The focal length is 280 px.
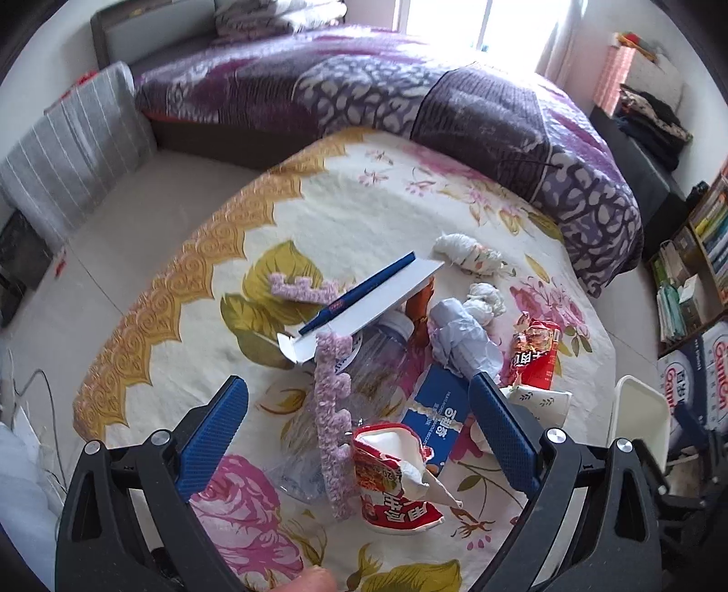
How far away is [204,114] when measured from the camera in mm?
599

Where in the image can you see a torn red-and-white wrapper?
(396, 482)

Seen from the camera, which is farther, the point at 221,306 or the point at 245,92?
the point at 245,92

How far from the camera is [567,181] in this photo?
39.8 cm

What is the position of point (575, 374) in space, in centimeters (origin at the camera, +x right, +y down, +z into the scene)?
(30.2, 10.1, 29.5)

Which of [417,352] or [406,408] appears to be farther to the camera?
[417,352]

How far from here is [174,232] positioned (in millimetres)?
625

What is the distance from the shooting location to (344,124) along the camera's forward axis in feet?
1.65

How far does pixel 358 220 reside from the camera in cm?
35.0

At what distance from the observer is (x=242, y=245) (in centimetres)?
30.9

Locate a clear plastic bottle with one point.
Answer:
(377,359)

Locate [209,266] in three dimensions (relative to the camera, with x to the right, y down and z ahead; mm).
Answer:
(-170, -40, 288)

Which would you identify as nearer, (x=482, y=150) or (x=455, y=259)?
(x=455, y=259)

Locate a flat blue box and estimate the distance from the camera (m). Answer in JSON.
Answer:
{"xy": [439, 410], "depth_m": 0.230}

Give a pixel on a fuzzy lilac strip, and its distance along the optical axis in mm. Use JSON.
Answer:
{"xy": [334, 423], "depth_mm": 175}

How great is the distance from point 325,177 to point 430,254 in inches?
7.50

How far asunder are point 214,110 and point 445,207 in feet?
2.30

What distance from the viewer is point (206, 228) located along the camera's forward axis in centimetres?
31.4

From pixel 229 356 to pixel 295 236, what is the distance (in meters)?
0.16

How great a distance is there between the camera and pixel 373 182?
386 millimetres

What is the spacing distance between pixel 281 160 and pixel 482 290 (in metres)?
0.62
